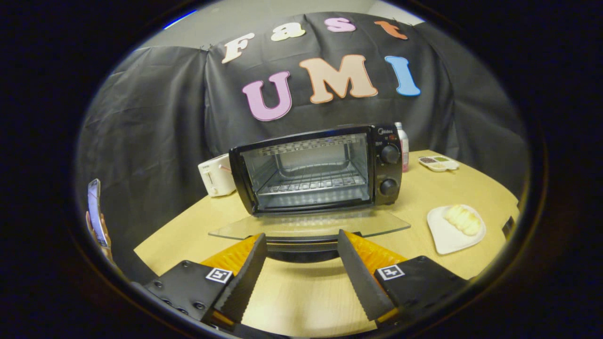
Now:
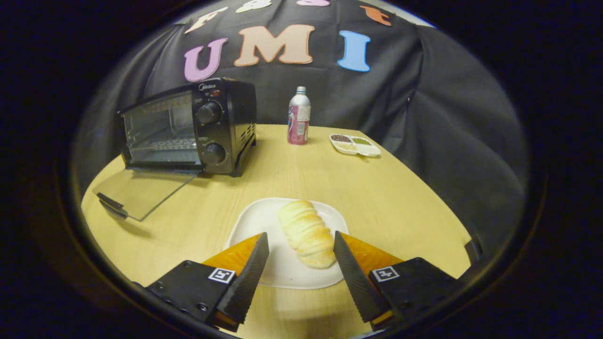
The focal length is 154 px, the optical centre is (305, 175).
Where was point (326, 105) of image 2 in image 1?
hidden
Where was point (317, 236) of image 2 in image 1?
[470, 218]
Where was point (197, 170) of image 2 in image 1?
[364, 204]
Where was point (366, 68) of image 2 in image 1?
[418, 91]
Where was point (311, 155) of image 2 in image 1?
[422, 178]
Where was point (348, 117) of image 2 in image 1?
[419, 139]
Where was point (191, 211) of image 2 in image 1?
[385, 237]
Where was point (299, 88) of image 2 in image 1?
[397, 124]
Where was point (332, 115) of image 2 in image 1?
hidden
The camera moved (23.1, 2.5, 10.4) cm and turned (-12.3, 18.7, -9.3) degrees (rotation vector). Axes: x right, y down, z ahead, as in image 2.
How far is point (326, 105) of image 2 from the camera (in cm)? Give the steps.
In image 1: hidden, so can't triangulate
Estimated depth ~ 66.3 cm
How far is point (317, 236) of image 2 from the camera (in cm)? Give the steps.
In image 1: (470, 218)
Lens distortion: too large to triangulate
Estimated depth ~ 15.8 cm
